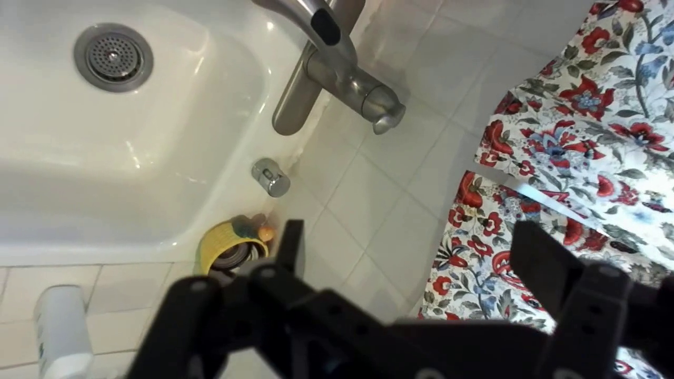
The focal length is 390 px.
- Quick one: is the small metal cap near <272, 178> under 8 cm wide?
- yes
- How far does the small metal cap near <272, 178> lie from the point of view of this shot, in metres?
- 0.626 m
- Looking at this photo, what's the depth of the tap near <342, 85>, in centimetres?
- 51.1 cm
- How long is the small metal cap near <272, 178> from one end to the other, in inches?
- 3.0 in
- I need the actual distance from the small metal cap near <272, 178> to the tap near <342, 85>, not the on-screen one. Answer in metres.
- 0.200 m
